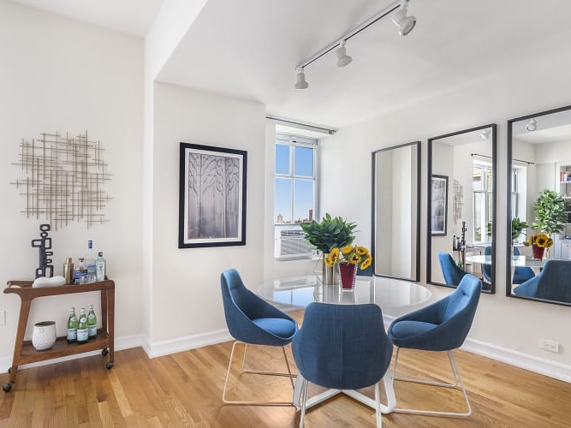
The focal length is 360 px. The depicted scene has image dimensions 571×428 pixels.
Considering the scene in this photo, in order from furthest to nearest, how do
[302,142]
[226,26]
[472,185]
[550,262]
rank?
1. [302,142]
2. [472,185]
3. [550,262]
4. [226,26]

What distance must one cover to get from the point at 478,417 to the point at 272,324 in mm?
1450

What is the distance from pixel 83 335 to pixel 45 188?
1277 millimetres

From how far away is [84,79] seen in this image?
10.8 ft

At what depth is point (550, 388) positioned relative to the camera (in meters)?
2.57

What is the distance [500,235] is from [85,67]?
13.3 ft

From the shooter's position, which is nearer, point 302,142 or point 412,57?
point 412,57

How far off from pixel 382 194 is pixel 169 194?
2.47 m

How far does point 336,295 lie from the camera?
241 centimetres

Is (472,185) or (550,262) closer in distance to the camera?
(550,262)

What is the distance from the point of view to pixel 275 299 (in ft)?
7.64

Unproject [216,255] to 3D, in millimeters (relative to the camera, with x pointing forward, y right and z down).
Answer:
(3662, -707, 425)

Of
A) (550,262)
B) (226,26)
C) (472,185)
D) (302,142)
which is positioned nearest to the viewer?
(226,26)

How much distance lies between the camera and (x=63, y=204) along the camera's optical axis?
3177mm

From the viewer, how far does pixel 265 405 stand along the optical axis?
2.40 meters

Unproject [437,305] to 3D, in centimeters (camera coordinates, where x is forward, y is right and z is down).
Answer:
(264, 115, 69)

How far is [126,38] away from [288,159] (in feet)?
8.37

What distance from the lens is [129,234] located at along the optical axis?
138 inches

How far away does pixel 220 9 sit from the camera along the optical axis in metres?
2.14

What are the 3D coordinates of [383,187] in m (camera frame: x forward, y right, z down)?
(4.30, 1.20, -0.33)

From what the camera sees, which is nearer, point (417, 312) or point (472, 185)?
point (417, 312)

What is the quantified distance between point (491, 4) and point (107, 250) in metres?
3.57

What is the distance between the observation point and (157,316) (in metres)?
3.35
